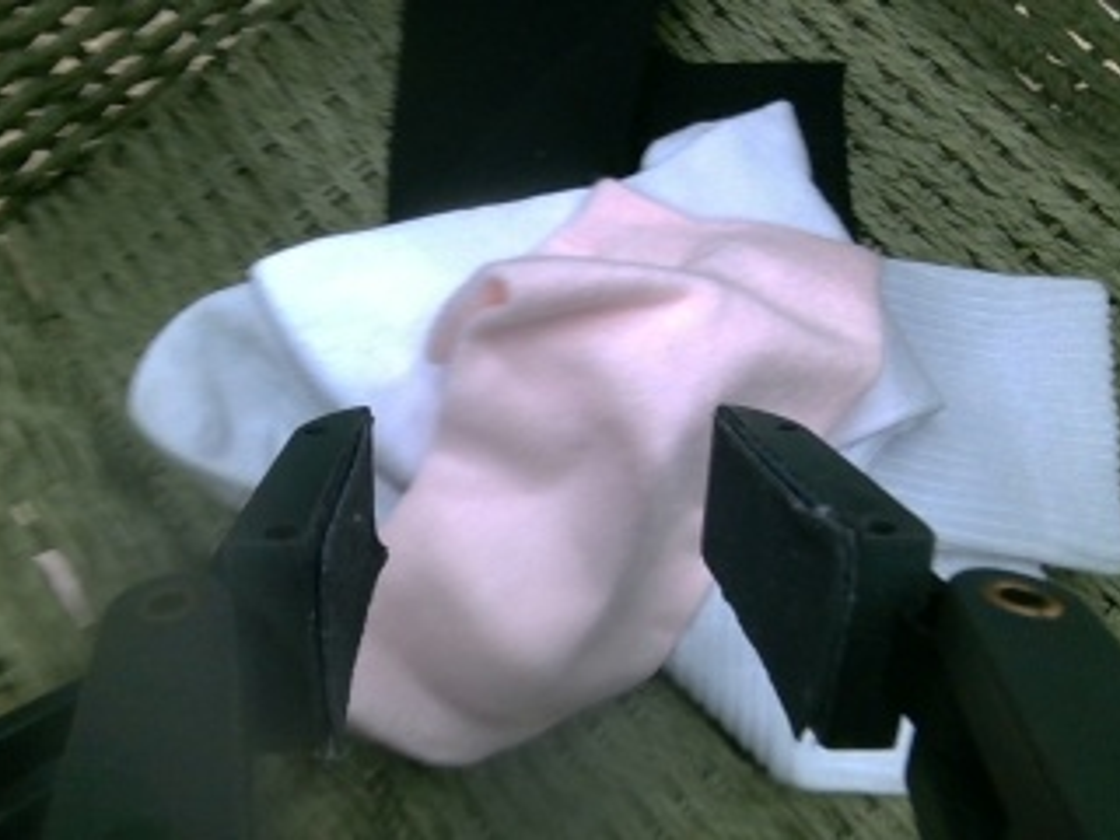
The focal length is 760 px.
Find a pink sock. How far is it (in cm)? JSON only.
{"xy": [610, 474], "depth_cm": 13.9}
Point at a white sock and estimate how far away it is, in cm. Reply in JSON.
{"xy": [995, 421], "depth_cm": 17.2}
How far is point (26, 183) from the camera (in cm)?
21.1
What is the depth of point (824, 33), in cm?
20.6
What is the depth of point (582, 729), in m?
0.179
